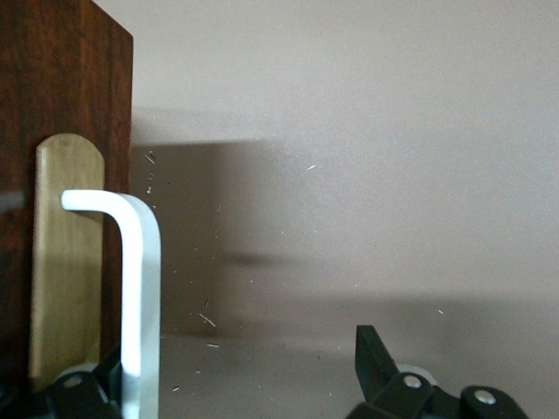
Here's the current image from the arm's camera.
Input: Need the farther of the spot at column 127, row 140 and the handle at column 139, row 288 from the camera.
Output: The spot at column 127, row 140 is the more distant one.
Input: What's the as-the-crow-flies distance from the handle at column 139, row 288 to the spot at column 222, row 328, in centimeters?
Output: They're about 18.4 cm apart.
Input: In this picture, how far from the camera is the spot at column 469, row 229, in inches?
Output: Close to 9.8 in.
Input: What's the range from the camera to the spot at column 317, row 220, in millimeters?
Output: Estimated at 270 mm.
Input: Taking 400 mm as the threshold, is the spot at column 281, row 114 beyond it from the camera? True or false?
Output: False
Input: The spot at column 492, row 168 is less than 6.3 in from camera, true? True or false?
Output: False
